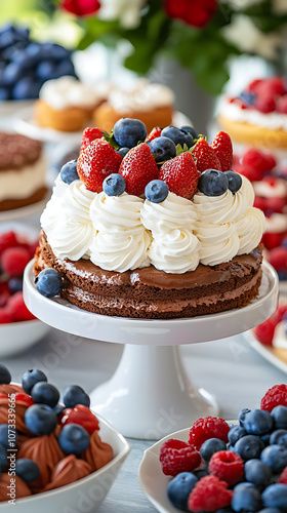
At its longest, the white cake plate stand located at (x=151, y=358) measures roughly twenty-two centimetres.
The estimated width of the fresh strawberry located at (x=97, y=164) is three centimetres.
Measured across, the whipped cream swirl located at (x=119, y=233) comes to four centimetres.
